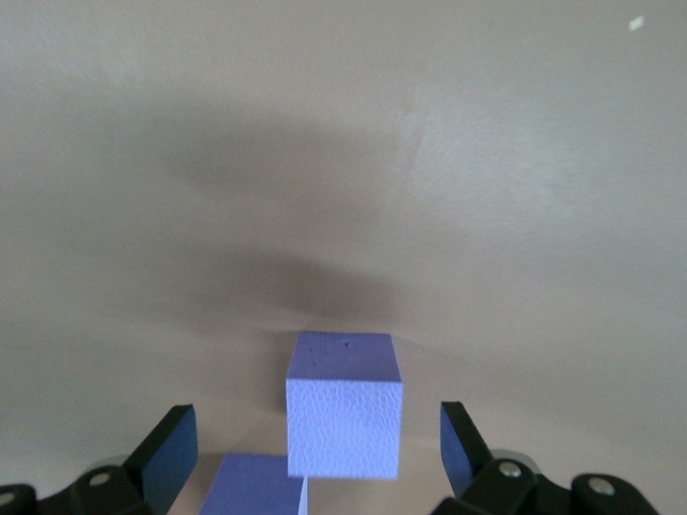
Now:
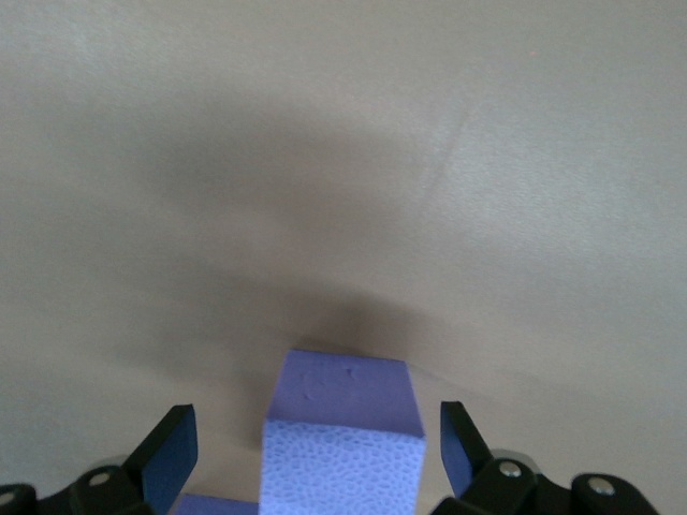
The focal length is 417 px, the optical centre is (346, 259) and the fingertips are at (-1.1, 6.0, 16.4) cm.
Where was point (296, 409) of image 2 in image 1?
[308, 373]
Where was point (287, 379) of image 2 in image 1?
[299, 353]
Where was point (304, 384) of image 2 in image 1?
[312, 355]
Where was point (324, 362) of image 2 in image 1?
[327, 339]
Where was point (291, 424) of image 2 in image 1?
[305, 381]
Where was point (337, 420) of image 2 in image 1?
[339, 377]
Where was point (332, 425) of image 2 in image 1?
[335, 381]
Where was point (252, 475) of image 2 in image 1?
[280, 434]
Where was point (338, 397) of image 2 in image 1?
[339, 363]
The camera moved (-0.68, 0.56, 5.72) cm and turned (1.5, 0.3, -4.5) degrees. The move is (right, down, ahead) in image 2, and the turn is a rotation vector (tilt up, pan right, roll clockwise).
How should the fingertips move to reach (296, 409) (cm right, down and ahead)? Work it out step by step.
In image 1: (308, 373)
Lens distortion: small
Without the rotation = (308, 373) rotated by (-1.5, -0.3, 4.5) degrees = (296, 381)
Disparity in y = 381 − 409 = -28 px
Pixels from centre = 381 − 259 = 122 px
Depth = (focal length × move down − pixels from centre × move ahead) / disparity = (417 × 0.56 − 122 × 5.72) / (-28) = (233.52 − 697.84) / (-28) = -464.32 / (-28) = 16.6 cm
Right of the camera = (x − centre x) × depth / focal length = (296 − 346) × 16.6 / 417 = -2.0 cm
Down from the camera = (y − centre y) × depth / focal length = (409 − 259) × 16.6 / 417 = 6.0 cm
Offset = (right, down, depth) − fingertips = (-2.0, 6.0, 16.6) − (-1.1, 6.0, 16.4) = (-0.9, 0.0, 0.2) cm
Between the fingers? yes
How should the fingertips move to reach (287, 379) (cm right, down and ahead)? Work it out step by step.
In image 1: (299, 353)
Lens distortion: small
Without the rotation = (299, 353) rotated by (-1.5, -0.3, 4.5) degrees = (289, 360)
Disparity in y = 360 − 379 = -19 px
Pixels from centre = 360 − 259 = 101 px
Depth = (focal length × move down − pixels from centre × move ahead) / disparity = (417 × 0.56 − 101 × 5.72) / (-19) = (233.52 − 577.72) / (-19) = -344.2 / (-19) = 18.1 cm
Right of the camera = (x − centre x) × depth / focal length = (287 − 346) × 18.1 / 417 = -2.6 cm
Down from the camera = (y − centre y) × depth / focal length = (379 − 259) × 18.1 / 417 = 5.2 cm
Offset = (right, down, depth) − fingertips = (-2.6, 5.2, 18.1) − (-1.1, 6.0, 16.4) = (-1.5, -0.8, 1.7) cm
Between the fingers? no
